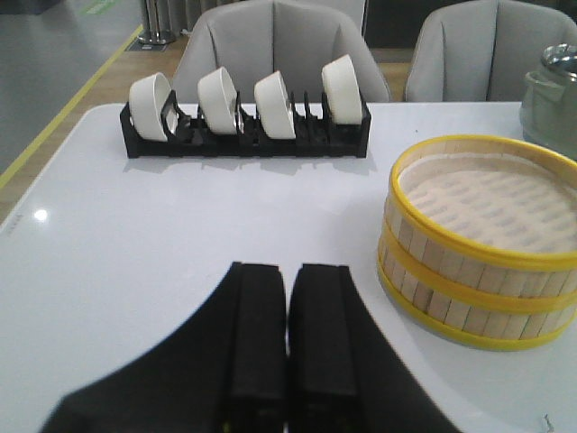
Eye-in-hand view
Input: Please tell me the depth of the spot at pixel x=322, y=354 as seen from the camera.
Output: 0.081 metres
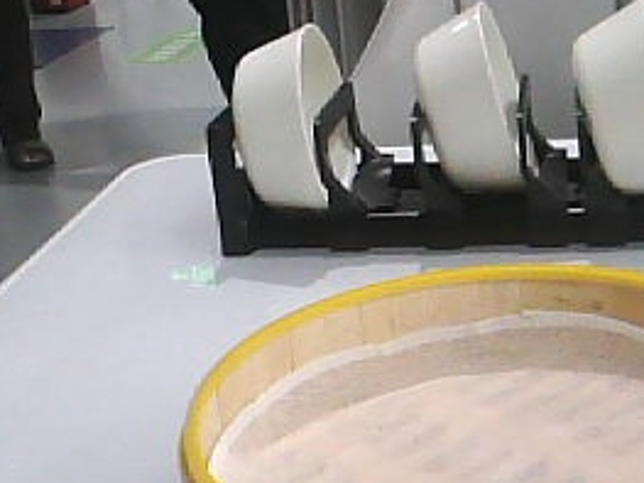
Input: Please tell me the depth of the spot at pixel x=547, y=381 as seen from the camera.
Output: 0.483 metres
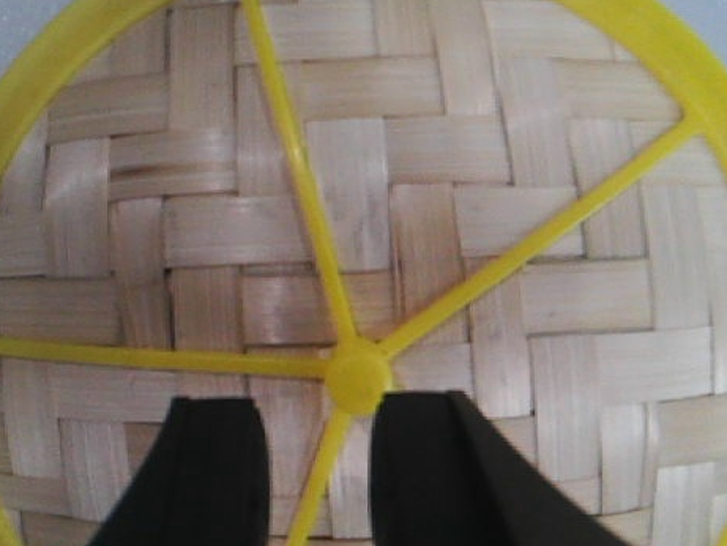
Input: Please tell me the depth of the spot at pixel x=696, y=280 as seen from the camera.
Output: 0.187 metres
